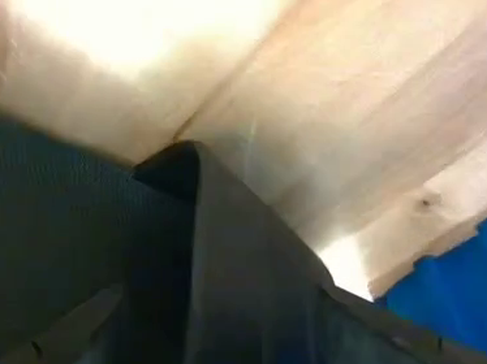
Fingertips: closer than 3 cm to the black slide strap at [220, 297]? Yep.
